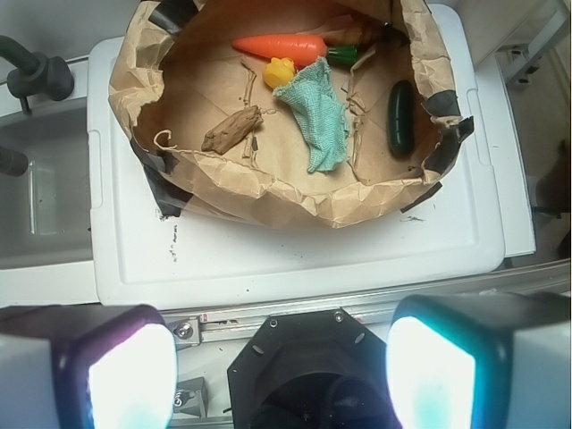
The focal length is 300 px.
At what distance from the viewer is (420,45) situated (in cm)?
19.8

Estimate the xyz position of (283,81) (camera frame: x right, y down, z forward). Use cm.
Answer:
(1.2, -13.3, 28.2)

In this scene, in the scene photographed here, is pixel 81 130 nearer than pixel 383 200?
No

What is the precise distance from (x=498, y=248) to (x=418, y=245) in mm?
83

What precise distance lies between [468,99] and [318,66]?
16.5 centimetres

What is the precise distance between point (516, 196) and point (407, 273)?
5.59 inches

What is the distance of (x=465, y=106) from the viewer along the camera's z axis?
295 millimetres

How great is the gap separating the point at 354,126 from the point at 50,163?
12.91 inches

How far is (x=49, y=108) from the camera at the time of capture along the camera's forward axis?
31.3 cm

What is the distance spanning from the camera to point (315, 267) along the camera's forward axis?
0.288 metres

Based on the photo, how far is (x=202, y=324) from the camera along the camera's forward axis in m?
0.286

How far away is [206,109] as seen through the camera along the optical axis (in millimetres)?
303

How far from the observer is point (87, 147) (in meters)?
0.307

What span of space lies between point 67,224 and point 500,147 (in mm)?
463

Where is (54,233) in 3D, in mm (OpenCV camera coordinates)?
(-231, 16, 301)

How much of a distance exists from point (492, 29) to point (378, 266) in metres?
0.266

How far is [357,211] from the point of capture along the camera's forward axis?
0.656 feet

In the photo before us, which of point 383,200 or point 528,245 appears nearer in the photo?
point 383,200

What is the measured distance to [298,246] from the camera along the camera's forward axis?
290 millimetres

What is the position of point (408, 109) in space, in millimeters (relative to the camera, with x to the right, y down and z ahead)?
(132, -105, 277)

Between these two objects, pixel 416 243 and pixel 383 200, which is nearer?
pixel 383 200
